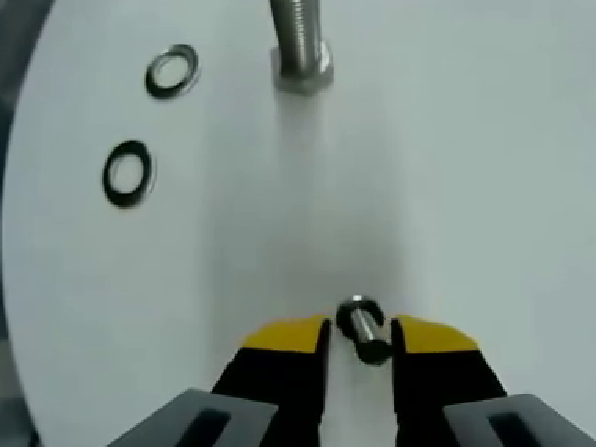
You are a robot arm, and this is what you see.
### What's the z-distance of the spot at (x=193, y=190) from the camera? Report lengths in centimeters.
15.4

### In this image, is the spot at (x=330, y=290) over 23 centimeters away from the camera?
no

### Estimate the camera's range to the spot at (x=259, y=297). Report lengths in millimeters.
147

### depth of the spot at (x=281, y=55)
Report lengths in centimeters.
13.4

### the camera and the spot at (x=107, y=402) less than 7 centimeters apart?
no

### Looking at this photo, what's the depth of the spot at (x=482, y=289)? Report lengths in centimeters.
13.7

